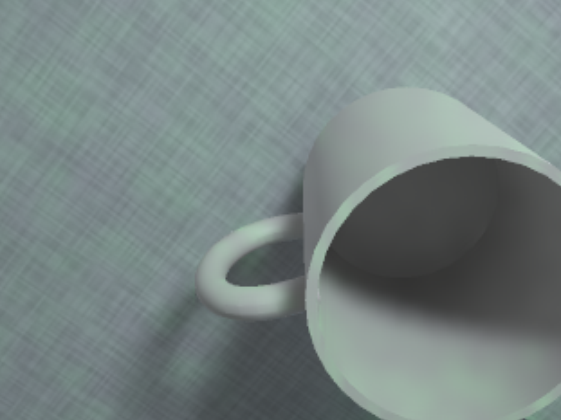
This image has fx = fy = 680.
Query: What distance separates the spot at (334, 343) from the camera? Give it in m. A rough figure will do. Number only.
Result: 0.20
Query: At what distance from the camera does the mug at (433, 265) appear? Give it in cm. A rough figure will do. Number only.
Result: 28
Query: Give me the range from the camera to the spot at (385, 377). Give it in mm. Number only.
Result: 205
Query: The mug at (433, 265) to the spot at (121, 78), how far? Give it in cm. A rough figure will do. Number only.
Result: 15
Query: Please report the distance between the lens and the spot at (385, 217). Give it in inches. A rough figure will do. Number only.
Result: 11
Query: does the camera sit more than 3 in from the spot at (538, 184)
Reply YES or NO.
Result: YES
